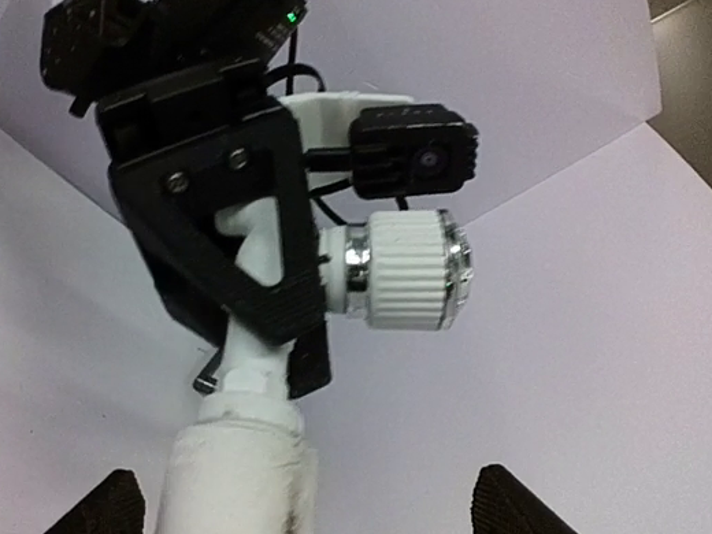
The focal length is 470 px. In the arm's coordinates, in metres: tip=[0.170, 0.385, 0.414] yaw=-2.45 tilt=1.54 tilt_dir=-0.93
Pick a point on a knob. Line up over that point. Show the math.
Knob: pixel (408, 270)
Spot straight below the gripper: (308, 495)
Offset right in the picture: about -0.004 m
Offset up in the picture: about 0.055 m
Picture right, in the arm's axes = (cos(yaw), sin(yaw)) = (cos(-2.45), sin(-2.45)) = (-0.770, -0.638)
Picture up, in the arm's axes = (-sin(yaw), cos(yaw)) = (0.638, -0.770)
Move = offset right * picture right + offset up * picture up = -0.004 * (-0.770, -0.638) + 0.055 * (0.638, -0.770) = (0.038, -0.040) m
Goal = tip + move = (0.170, 0.385) + (0.038, -0.040) = (0.208, 0.345) m
Length of the move = sqrt(0.038^2 + (-0.040)^2) = 0.055 m
Lined up to begin with (within 0.02 m)? 0.055 >= 0.02, so no
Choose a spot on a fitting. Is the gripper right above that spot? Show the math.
Fitting: pixel (234, 488)
Spot straight below the gripper: (308, 495)
Offset right in the picture: about -0.015 m
Offset up in the picture: about -0.003 m
Picture right, in the arm's axes = (cos(yaw), sin(yaw)) = (cos(-2.45), sin(-2.45)) = (-0.770, -0.638)
Picture up, in the arm's axes = (-sin(yaw), cos(yaw)) = (0.638, -0.770)
Move = offset right * picture right + offset up * picture up = -0.015 * (-0.770, -0.638) + (-0.003) * (0.638, -0.770) = (0.010, 0.012) m
Goal = tip + move = (0.170, 0.385) + (0.010, 0.012) = (0.180, 0.397) m
Length of the move = sqrt(0.010^2 + 0.012^2) = 0.016 m
Lined up (within 0.02 m)? 0.016 < 0.02, so yes
